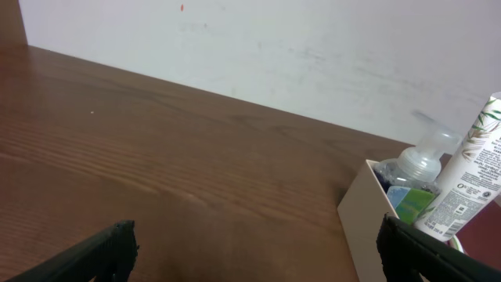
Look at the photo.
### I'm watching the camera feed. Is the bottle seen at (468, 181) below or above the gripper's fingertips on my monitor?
Above.

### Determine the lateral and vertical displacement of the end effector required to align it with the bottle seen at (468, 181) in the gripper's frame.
25 cm right; 9 cm down.

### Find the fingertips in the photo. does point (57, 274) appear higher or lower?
Lower.

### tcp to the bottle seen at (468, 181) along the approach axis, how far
17 cm.

